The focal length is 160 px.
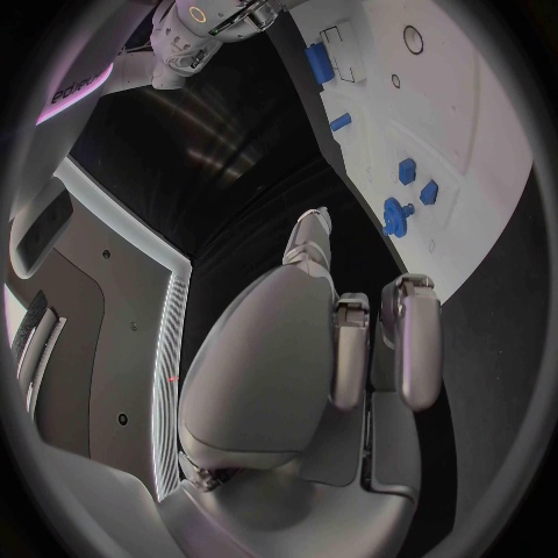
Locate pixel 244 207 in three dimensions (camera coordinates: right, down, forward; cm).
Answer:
(-34.4, -56.2, 142.3)

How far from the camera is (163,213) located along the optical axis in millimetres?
1309

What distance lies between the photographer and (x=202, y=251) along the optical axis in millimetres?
1705

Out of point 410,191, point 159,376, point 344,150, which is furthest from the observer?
point 159,376

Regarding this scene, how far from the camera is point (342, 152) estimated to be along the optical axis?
13.77 inches

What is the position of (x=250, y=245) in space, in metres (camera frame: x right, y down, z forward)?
(-0.238, -0.220, 1.219)

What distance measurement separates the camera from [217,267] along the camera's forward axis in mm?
1395

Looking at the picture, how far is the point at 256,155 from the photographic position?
1108 mm

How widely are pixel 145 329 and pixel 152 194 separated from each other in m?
1.039

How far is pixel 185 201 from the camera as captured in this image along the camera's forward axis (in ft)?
4.215

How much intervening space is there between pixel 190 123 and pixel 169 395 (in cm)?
184.8

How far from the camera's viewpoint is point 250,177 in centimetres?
123.9

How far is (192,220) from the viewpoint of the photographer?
144.9cm

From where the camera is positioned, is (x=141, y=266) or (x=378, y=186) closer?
(x=378, y=186)

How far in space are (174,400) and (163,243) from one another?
135.6cm

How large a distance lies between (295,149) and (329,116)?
0.995m

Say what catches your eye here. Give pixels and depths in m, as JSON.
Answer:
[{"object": "blue gear", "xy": [399, 216], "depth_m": 0.203}]

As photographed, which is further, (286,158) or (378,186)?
(286,158)
